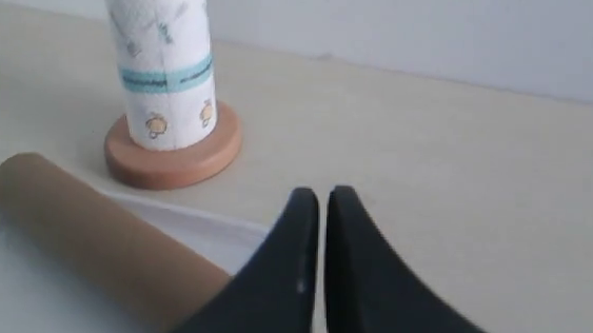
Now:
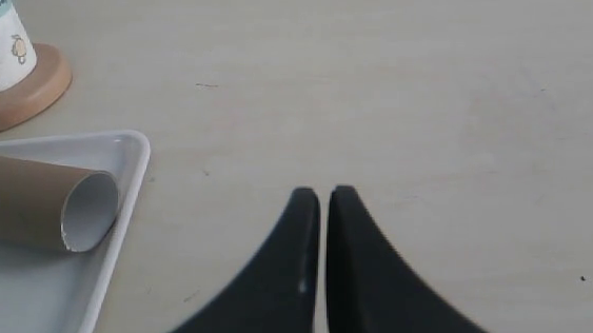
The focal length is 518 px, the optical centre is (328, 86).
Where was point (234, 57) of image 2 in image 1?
[396, 169]
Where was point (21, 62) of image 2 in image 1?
[204, 125]
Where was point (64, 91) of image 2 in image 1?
[232, 159]
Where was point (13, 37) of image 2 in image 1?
[205, 102]
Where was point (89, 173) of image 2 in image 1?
hidden
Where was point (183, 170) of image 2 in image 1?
hidden
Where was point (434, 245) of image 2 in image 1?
out of view
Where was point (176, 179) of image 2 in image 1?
hidden
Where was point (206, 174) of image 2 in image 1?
hidden
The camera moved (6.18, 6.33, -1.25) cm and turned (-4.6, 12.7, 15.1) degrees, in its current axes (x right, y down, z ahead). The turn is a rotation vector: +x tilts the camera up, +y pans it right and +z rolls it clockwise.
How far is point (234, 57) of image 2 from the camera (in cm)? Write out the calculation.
Match in image 1: (396, 169)
Lens distortion: small
Without the rotation = (396, 169) rotated by (4.6, -12.7, -15.1) degrees = (295, 121)
Parallax in y = 121 - 57 = 64 px
Pixels from centre = 121 - 86 = 35 px
Depth = (focal length × move down - pixels from centre × move ahead) / parallax = (518 × 6.33 - 35 × (-1.25)) / 64 = (3278.94 - (-43.75)) / 64 = 3322.69 / 64 = 51.9 cm
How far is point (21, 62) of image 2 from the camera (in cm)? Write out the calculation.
Match in image 1: (204, 125)
Lens distortion: small
Without the rotation = (204, 125) rotated by (4.6, -12.7, -15.1) degrees = (87, 134)
Parallax in y = 134 - 62 = 72 px
Pixels from centre = 134 - 86 = 48 px
Depth = (focal length × move down - pixels from centre × move ahead) / parallax = (518 × 6.33 - 48 × (-1.25)) / 72 = (3278.94 - (-60)) / 72 = 3338.94 / 72 = 46.4 cm
